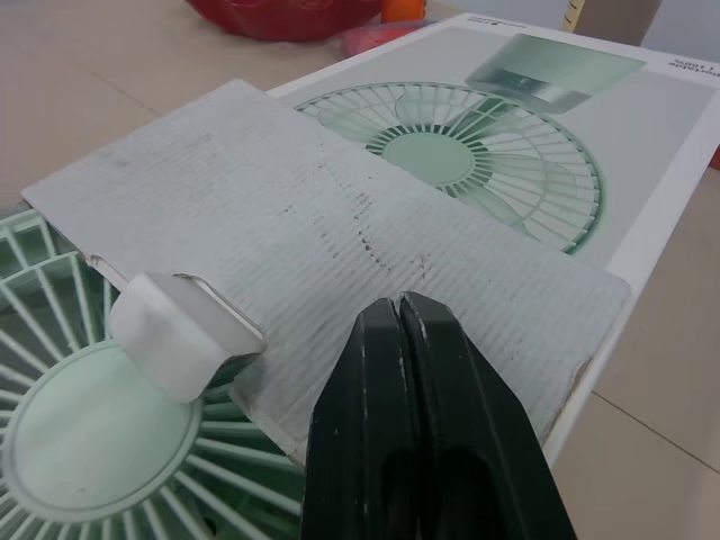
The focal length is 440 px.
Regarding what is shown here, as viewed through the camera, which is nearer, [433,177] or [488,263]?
[488,263]

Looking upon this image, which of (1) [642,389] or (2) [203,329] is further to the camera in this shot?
(1) [642,389]

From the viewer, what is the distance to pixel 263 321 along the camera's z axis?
10.2cm

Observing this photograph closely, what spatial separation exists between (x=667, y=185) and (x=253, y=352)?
13.3 cm

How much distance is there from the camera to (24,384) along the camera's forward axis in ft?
0.33

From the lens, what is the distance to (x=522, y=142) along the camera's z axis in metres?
0.15

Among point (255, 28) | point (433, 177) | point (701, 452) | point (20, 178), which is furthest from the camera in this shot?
point (255, 28)

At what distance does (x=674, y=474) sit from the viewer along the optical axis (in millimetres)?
163

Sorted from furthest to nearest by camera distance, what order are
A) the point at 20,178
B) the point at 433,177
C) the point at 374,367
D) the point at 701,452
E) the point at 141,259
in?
the point at 20,178
the point at 701,452
the point at 433,177
the point at 141,259
the point at 374,367

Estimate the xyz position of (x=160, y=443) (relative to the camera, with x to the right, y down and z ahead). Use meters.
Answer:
(-0.040, 0.035, 0.089)

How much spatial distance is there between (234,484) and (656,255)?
11.5 cm

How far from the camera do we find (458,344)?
0.250ft

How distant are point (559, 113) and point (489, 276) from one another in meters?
0.09

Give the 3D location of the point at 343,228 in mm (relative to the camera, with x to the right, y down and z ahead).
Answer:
(-4, -12, 121)

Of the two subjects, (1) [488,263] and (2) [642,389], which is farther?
(2) [642,389]

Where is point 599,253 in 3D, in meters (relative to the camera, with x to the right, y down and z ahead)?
(0.063, -0.005, 0.114)

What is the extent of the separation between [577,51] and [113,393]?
23.2 centimetres

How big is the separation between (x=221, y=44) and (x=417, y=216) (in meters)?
0.40

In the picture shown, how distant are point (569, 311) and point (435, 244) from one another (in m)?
0.04

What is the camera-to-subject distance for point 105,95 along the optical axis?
33.8cm

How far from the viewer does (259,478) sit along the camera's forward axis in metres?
0.09

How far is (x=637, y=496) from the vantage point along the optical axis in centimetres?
15.6

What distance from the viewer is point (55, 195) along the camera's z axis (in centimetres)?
12.6
